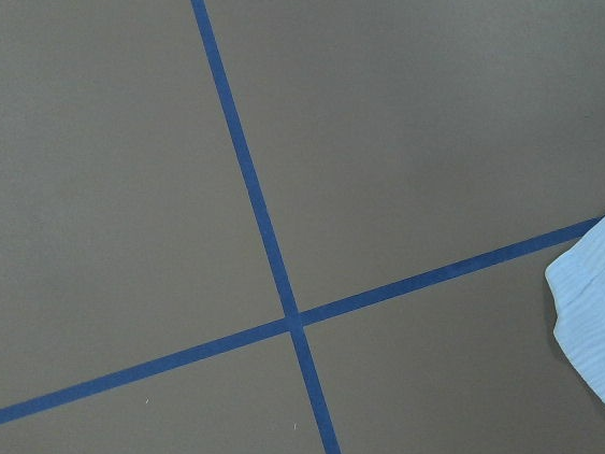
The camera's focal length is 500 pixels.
Let me know the depth of the spot at pixel 553,323. A rough figure will do.
About 0.34 m
distance the spot at pixel 553,323 and the spot at pixel 184,3
A rough figure will do.
About 0.37 m
Depth of the spot at pixel 304,23 from the viewer? A rough figure will do.
About 0.39 m
